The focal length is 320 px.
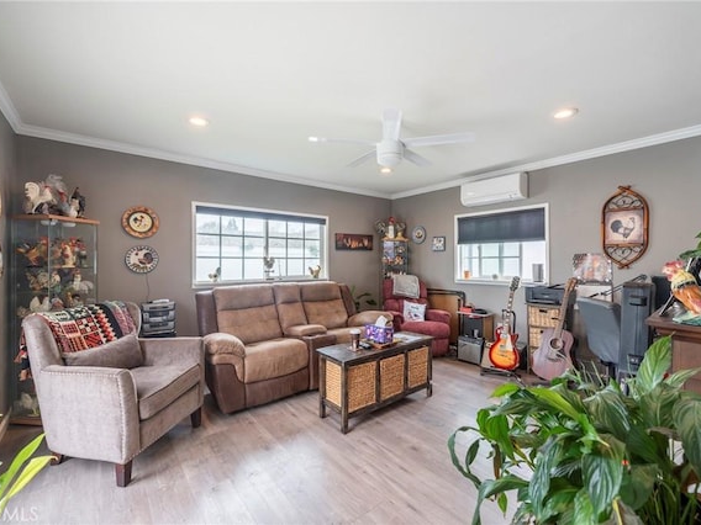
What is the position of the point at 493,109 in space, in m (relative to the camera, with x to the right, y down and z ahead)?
(1.10, -1.18, 2.47)

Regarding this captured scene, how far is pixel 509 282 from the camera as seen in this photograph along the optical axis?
417 cm

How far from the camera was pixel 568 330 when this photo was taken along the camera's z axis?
3.56 meters

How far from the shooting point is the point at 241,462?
2.11 metres

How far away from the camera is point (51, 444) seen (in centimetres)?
205

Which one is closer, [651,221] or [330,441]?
[330,441]

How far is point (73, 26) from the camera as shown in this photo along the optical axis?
1.66 m

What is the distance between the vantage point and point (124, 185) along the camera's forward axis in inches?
133

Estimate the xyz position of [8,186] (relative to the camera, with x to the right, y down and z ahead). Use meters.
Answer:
(-2.75, -0.61, 2.66)

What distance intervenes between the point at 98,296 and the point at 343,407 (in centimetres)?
263

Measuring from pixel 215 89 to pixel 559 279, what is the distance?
12.9ft

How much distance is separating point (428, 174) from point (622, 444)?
4.12 m

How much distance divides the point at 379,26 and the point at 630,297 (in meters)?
2.47

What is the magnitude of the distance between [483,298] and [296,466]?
331cm

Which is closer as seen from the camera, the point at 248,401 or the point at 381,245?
the point at 248,401

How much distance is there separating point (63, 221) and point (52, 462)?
1.85 meters

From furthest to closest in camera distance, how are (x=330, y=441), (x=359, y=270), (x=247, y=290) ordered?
(x=359, y=270) → (x=247, y=290) → (x=330, y=441)

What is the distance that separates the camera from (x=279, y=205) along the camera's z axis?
4.47m

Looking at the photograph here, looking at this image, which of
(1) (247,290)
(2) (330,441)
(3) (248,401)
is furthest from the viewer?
(1) (247,290)

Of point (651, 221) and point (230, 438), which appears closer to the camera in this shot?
point (230, 438)

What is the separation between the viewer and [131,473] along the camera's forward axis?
198cm

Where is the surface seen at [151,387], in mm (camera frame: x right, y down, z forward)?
(-1281, 806, 2112)

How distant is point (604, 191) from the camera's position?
11.1ft
